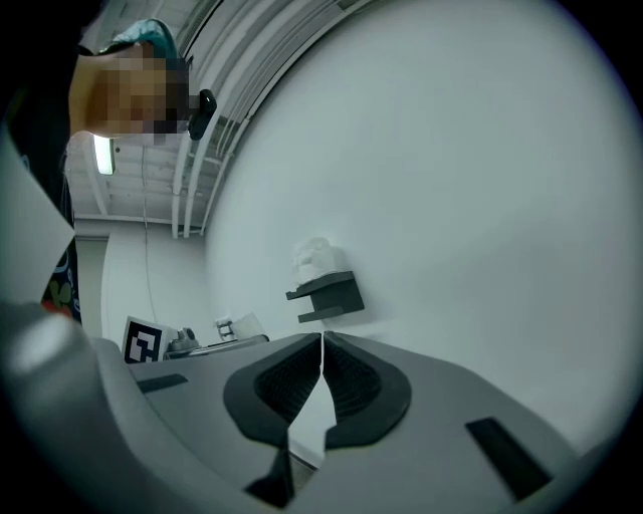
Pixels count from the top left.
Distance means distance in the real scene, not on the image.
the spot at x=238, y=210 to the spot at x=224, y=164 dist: 74.5 cm
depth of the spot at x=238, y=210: 97.6 cm
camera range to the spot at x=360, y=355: 7.2 cm
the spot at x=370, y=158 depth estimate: 33.9 cm
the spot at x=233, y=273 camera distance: 98.9 cm
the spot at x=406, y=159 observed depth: 27.9 cm
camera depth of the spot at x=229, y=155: 116.2 cm
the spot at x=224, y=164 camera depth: 122.7 cm
